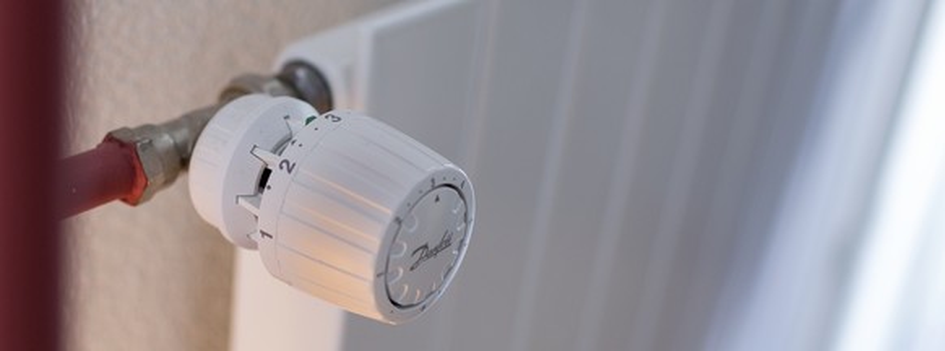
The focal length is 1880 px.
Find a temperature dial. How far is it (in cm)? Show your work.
Position in the image: (333, 202)
Edges: (200, 140), (460, 260)
Span in the image = sqrt((460 - 200)^2 + (260 - 140)^2) = 286 px
Real span ≈ 7.8 cm
Depth = focal length * real span / span in the image = 1880 * 7.8 / 286 = 51.3 cm
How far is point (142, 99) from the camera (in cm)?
70.1
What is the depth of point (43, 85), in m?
0.323
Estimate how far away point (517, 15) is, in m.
0.671
